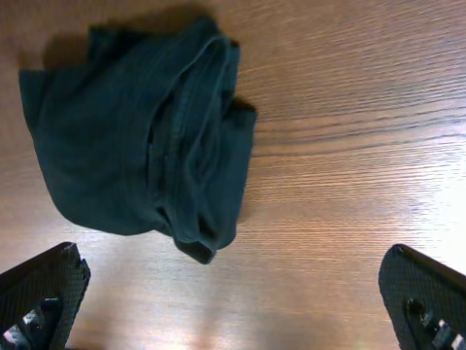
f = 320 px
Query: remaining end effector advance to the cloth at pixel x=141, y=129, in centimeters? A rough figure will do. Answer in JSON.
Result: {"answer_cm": 13}
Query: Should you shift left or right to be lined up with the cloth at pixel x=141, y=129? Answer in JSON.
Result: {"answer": "left"}
